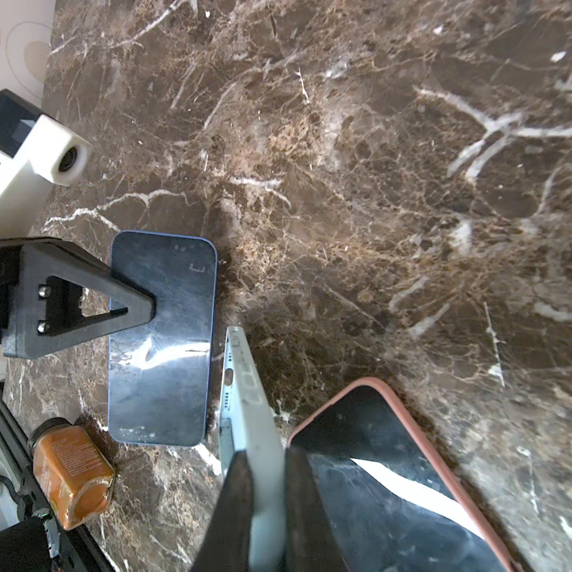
Input: To get rid of the pink-cased phone at column 397, row 475 with a single half-width crop, which side should I cut away, left or right?
Output: right
Input: Between the pink-cased phone at column 397, row 475 and the amber bottle at column 73, row 475, which has the smaller pixel column number, counting from the image's left edge: the pink-cased phone at column 397, row 475 or the amber bottle at column 73, row 475?
Output: the amber bottle
Input: If the arm reached for the image centre instead of the amber bottle at column 73, row 475, which way would it be off from the amber bottle at column 73, row 475, left or right?
Output: right
Input: With +z pointing forward from the camera, does the amber bottle at column 73, row 475 have the lesser z coordinate compared with the pink-cased phone at column 397, row 475?
Output: no
Input: Would the pink-cased phone at column 397, row 475 need a longer hook than the amber bottle at column 73, row 475 to pull it in to the camera?
Output: no
